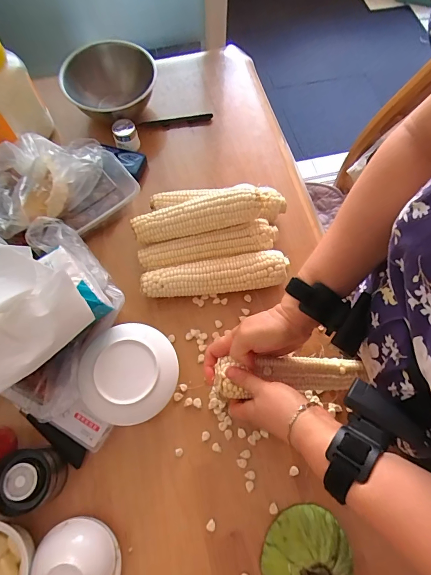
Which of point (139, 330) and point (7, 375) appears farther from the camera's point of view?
point (139, 330)

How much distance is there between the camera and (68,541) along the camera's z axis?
14.79 inches

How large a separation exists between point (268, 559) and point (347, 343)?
0.265 m

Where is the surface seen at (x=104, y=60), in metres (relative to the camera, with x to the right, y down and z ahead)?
(-0.202, -0.412, 0.623)

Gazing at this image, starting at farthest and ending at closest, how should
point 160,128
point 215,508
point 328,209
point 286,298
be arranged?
point 328,209 → point 160,128 → point 215,508 → point 286,298

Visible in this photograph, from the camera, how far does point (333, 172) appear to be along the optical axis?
5.055ft

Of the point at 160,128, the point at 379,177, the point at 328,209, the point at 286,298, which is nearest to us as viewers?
the point at 379,177

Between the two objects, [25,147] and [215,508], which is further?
[25,147]

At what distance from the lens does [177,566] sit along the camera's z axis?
40.6 centimetres

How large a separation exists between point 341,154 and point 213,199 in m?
1.297

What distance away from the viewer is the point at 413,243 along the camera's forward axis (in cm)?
24.9

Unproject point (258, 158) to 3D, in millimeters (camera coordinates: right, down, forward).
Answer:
(78, -232, 620)

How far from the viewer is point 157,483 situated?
437 mm

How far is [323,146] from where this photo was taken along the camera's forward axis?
169.5cm

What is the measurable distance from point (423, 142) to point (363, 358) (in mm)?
222

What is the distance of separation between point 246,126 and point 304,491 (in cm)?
60.6

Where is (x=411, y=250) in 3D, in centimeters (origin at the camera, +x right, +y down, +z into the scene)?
(14.4, -2.7, 25.2)

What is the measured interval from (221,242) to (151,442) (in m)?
0.293

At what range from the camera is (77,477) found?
43.6 centimetres

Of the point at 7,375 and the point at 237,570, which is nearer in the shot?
the point at 7,375

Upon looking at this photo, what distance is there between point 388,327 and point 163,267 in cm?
31.1

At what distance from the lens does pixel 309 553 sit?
14.84 inches

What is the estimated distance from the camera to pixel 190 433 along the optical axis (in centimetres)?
45.8
